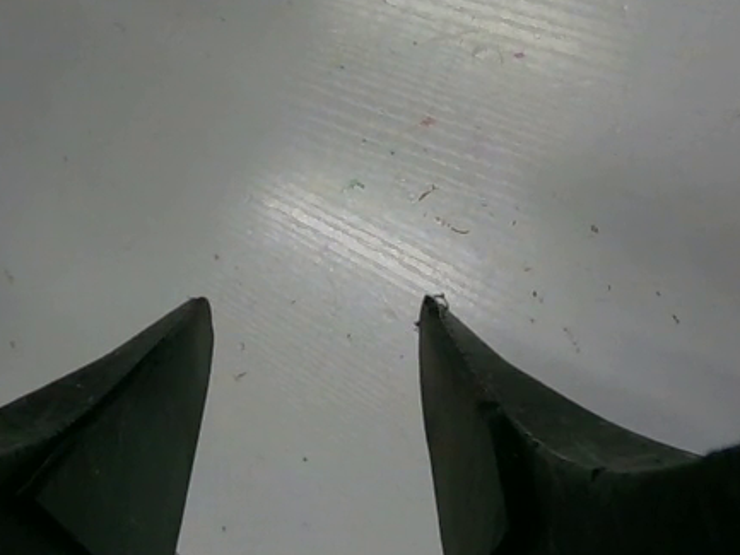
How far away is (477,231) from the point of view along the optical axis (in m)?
0.255

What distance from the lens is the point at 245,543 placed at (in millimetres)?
328

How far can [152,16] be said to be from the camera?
0.994ft

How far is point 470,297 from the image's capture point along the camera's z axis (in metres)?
0.260

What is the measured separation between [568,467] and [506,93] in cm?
20.1

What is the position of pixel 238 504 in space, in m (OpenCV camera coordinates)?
(-0.063, 0.109, 0.326)

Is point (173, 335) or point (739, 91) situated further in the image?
point (739, 91)

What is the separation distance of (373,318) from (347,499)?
8.3 cm

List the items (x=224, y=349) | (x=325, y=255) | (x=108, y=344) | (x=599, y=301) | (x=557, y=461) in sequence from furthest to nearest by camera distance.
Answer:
(x=108, y=344), (x=224, y=349), (x=325, y=255), (x=599, y=301), (x=557, y=461)

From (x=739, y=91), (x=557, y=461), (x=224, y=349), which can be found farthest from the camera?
(x=224, y=349)

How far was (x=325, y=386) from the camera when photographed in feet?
0.966

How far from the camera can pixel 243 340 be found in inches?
12.20

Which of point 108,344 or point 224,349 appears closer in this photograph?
point 224,349

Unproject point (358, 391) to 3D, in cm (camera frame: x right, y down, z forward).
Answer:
(-0.5, 4.8, 28.8)

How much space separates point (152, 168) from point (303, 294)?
0.326 feet

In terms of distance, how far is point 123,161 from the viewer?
324 mm

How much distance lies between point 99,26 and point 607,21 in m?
0.236

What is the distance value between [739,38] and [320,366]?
0.646 feet

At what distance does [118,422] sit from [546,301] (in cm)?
18.8

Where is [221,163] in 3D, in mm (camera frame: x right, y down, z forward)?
(-68, -52, 300)

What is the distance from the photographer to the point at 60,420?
0.081m

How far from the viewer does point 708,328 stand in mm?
228

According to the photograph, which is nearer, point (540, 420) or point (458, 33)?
point (540, 420)
